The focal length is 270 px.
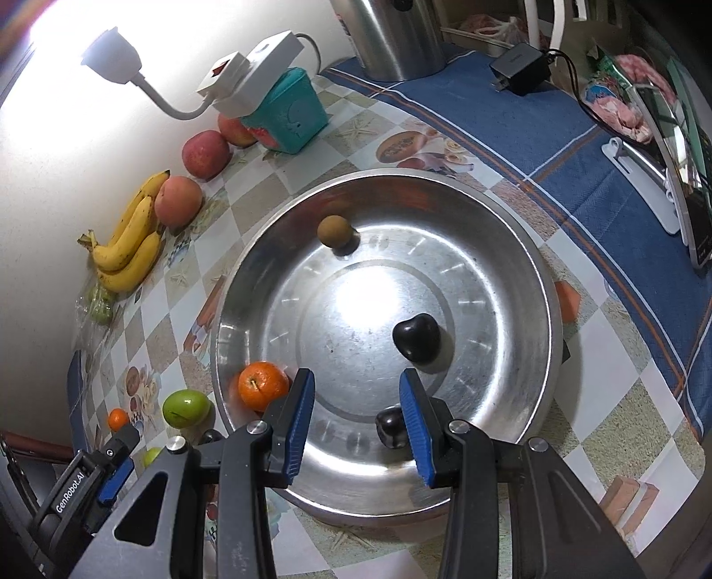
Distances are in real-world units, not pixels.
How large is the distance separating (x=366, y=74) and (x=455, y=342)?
1.216 ft

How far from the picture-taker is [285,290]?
21.5cm

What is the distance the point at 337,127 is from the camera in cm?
26.3

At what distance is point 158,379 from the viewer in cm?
25.2

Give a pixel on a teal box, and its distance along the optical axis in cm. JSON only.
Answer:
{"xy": [289, 111], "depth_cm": 22.4}

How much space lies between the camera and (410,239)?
0.622 ft

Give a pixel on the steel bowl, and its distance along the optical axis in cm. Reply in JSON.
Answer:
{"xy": [548, 287], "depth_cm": 11.9}

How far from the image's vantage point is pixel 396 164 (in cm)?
21.6

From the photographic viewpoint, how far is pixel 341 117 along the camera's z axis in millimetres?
266

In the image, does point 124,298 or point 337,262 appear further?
point 124,298

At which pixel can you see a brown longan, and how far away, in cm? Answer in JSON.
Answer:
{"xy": [334, 230], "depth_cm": 19.5}

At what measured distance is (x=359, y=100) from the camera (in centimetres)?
26.9

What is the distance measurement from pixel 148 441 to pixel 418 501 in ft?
1.054

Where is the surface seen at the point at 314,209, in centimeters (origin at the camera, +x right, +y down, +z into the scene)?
(-3.1, -7.5, 20.1)

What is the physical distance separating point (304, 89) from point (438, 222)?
205 millimetres

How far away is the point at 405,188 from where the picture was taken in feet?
0.578

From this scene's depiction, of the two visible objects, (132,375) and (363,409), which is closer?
(363,409)

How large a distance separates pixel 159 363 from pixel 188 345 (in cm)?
6.6

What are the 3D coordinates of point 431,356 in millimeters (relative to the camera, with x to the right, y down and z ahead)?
(45, 29, 153)

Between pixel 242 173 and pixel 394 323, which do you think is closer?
pixel 394 323

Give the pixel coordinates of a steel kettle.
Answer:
(395, 35)
